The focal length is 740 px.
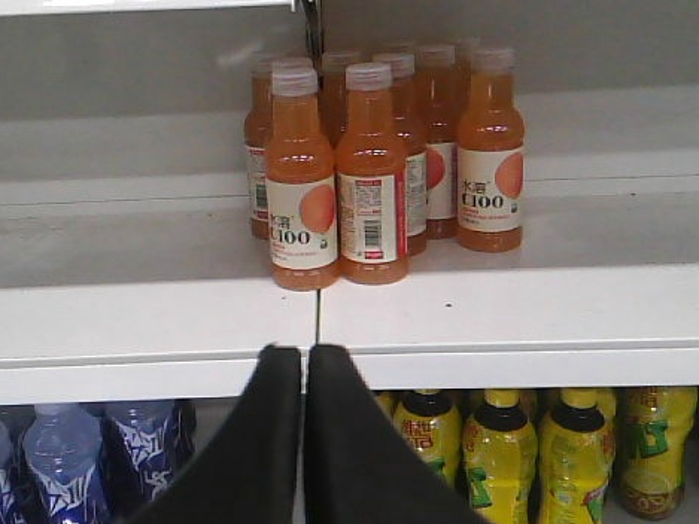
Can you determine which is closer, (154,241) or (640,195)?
(154,241)

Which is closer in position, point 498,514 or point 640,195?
point 498,514

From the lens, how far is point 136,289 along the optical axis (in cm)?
68.9

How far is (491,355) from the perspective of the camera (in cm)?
57.3

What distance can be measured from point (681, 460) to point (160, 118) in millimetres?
669

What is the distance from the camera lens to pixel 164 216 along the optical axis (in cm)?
86.1

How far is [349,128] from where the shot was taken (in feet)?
2.101

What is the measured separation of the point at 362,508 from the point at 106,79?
83.1cm

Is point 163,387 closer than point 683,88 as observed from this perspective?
Yes

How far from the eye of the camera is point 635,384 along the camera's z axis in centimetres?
58.0

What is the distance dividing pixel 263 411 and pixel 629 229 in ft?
2.459

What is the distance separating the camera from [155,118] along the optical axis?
0.841 m

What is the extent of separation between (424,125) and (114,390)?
0.368 meters

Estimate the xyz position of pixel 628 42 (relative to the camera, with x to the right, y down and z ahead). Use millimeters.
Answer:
(305, -242, 823)

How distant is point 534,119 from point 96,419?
1.886ft

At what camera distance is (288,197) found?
2.089 ft

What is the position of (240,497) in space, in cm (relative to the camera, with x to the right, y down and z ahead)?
(-1.1, 2.4, 7.5)

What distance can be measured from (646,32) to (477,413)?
45.7 cm

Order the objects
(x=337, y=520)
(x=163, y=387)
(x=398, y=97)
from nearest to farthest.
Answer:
(x=337, y=520), (x=163, y=387), (x=398, y=97)

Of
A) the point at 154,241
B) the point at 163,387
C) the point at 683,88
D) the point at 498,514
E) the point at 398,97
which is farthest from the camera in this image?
the point at 683,88

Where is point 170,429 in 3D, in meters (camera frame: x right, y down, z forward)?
(-0.196, 0.183, 0.811)

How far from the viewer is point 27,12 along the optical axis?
0.456 meters

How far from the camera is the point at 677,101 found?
0.850 m
